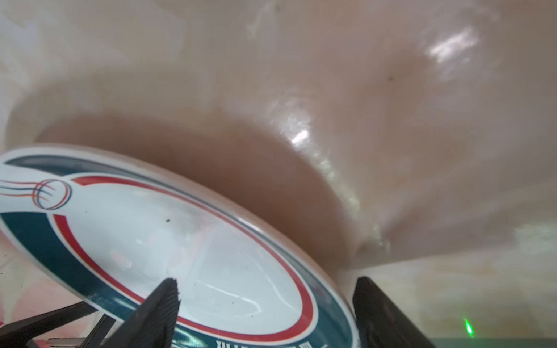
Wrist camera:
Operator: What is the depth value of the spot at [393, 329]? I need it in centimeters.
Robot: 7.5 centimeters
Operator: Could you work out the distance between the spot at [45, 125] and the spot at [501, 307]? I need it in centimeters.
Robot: 19.4 centimeters
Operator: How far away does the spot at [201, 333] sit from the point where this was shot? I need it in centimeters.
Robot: 17.9 centimeters
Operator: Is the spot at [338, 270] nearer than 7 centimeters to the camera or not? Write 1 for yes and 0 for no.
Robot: 0
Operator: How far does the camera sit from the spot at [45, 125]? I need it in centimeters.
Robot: 9.0 centimeters
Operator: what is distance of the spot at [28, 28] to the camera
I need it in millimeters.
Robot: 64 millimeters
